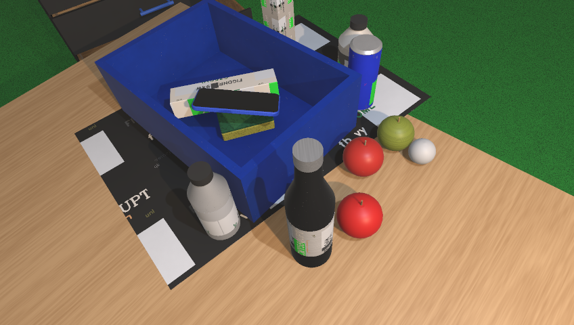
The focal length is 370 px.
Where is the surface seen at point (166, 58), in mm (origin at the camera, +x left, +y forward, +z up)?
(240, 737, 207)

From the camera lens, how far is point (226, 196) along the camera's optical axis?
0.492m

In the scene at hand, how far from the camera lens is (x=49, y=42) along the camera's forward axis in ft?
6.605

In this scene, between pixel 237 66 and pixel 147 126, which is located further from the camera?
pixel 237 66

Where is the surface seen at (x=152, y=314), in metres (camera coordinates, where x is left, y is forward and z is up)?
(0.182, 0.502, -0.206)

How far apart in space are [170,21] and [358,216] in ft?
1.671

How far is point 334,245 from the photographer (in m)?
0.543

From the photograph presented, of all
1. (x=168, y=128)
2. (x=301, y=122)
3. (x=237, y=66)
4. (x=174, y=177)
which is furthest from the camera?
(x=237, y=66)

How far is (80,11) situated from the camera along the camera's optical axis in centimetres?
111.6

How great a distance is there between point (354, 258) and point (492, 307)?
0.183m

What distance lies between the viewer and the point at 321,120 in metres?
0.560

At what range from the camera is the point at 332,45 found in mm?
823

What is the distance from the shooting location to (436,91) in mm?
1592

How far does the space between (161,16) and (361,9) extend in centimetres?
136.2

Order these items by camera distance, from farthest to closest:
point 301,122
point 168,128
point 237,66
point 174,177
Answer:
point 237,66
point 174,177
point 168,128
point 301,122

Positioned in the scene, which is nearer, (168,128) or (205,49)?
(168,128)

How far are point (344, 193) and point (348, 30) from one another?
0.290 m

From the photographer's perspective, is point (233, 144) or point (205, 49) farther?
point (205, 49)

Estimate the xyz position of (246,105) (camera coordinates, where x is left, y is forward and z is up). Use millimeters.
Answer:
(67, 619, 96)

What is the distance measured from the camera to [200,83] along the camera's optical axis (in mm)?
680

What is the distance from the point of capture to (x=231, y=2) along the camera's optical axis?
1412mm

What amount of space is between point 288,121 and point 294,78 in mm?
82

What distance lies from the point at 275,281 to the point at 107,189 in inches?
13.12
